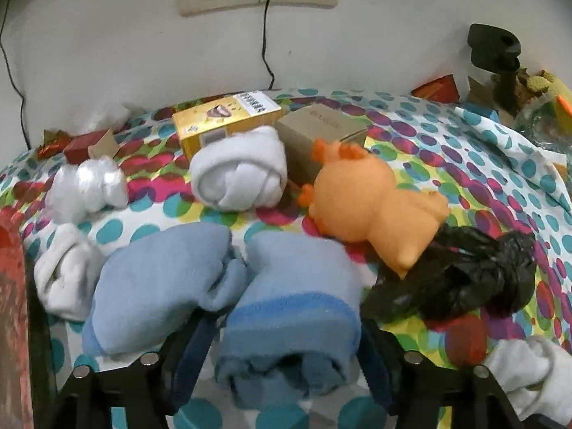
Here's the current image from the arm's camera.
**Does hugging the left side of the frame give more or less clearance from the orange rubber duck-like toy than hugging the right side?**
more

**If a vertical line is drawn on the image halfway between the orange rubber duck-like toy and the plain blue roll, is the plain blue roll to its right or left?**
left

